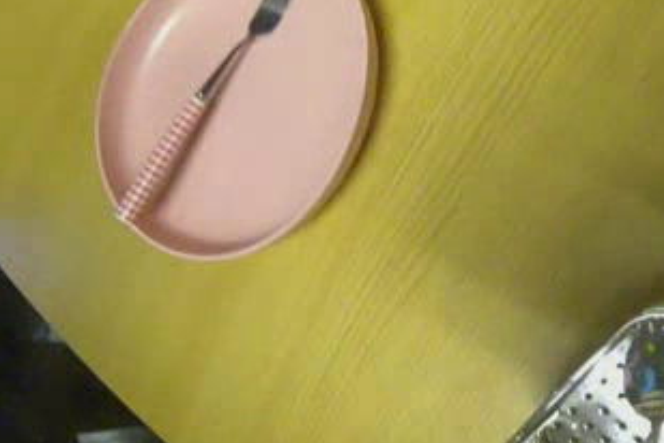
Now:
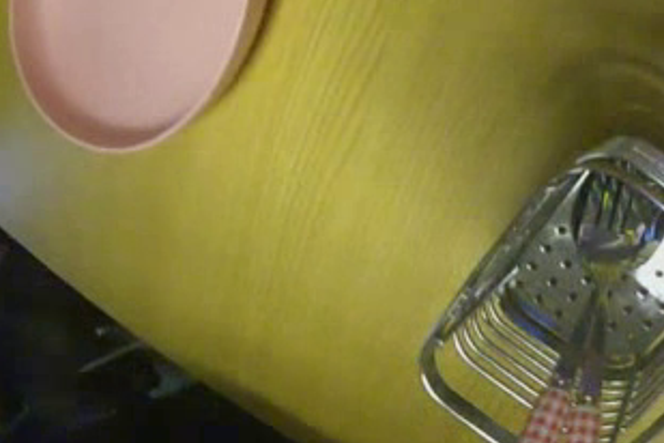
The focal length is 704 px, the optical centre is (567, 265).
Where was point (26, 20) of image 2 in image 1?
[113, 108]
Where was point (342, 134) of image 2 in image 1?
[408, 271]
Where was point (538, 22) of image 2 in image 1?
[601, 192]
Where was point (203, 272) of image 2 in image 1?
[243, 380]
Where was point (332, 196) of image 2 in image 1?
[388, 327]
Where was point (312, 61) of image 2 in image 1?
[391, 201]
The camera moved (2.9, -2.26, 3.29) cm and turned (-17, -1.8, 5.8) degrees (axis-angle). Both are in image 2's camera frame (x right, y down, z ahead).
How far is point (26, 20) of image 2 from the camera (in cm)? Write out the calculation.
In image 1: (113, 108)
Lens distortion: too large to triangulate
Depth by eye ≈ 30.3 cm
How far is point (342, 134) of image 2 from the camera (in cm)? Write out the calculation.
In image 1: (408, 271)
Lens distortion: too large to triangulate
Depth by eye ≈ 30.7 cm
